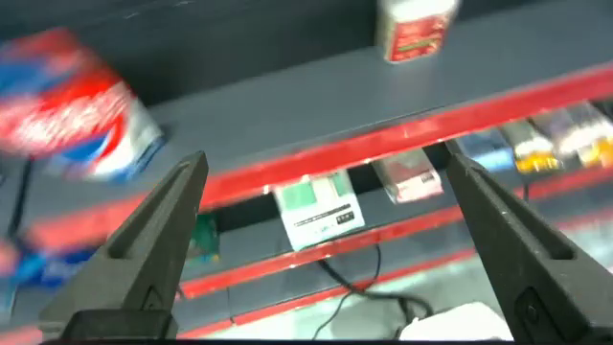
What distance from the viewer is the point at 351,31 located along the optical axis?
471 mm

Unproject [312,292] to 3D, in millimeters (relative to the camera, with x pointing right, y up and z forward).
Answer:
(29, -385, 1057)

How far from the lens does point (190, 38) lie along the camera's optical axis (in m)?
0.510

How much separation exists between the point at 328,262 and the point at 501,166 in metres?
0.613

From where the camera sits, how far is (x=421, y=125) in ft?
1.253

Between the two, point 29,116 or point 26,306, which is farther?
point 26,306

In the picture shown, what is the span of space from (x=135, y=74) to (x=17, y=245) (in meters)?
0.280

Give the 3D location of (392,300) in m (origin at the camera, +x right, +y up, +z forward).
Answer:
(0.326, -0.451, 1.160)

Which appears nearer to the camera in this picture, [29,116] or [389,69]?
[29,116]

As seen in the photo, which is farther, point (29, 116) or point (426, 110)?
point (426, 110)

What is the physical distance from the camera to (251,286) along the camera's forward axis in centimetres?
108.0

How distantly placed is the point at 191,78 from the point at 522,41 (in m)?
0.458

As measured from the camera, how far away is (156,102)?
0.450m

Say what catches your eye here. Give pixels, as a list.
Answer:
- dark cable [373, 295]

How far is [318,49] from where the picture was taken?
1.512 feet

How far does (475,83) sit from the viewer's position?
0.384m

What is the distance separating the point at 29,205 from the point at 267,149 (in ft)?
1.003

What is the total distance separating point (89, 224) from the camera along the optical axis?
0.391 m
